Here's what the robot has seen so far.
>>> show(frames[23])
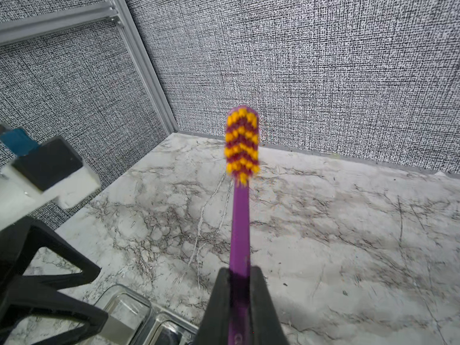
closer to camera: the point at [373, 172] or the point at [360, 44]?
The point at [360, 44]
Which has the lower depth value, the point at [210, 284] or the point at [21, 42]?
The point at [210, 284]
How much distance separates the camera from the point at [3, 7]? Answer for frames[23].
Approximately 17.4 in
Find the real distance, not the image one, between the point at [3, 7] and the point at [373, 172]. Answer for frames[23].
Approximately 34.4 in
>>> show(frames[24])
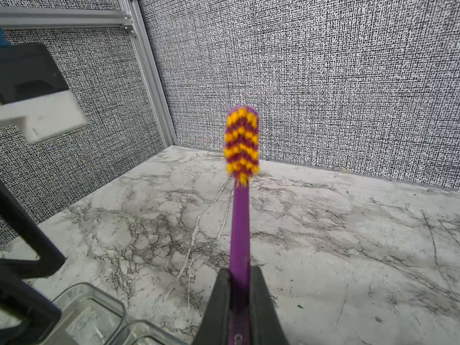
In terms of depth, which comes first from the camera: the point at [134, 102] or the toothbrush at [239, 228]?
The toothbrush at [239, 228]
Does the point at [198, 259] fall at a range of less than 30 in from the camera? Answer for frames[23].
Yes
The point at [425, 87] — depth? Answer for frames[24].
Approximately 12.7 in
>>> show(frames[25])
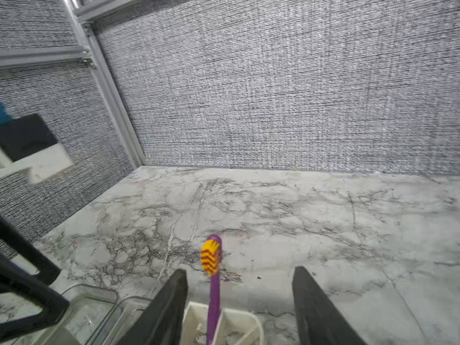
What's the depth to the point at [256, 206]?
Approximately 18.8 in
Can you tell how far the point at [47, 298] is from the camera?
Approximately 6.4 in
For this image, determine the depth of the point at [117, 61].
Approximately 25.8 in
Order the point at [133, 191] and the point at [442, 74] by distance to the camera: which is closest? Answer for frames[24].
The point at [442, 74]
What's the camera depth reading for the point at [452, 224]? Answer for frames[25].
Approximately 12.6 in
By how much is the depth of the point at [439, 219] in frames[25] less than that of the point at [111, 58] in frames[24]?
10.3 in
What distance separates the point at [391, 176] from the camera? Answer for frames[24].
Approximately 15.9 in
